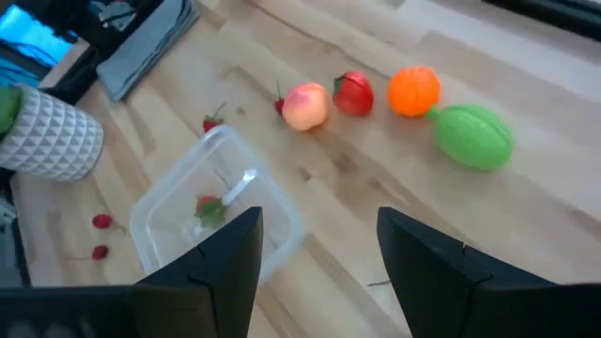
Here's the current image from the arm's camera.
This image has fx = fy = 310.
Which wording, closer to or farther from, turns 'the red strawberry at [211, 121] is ___ the lens than the green fruit at [472, 134]' into an incorrect statement?
Answer: Closer to
If a tape measure were stretched from the green fruit at [472, 134] to the red strawberry at [211, 121], which way would it unroll in the image, left or right?
Answer: Left
Suppose the red strawberry at [211, 121] is dragged straight away from the green fruit at [472, 134]. Which way does it move in the camera's view, left or right?
Answer: Left
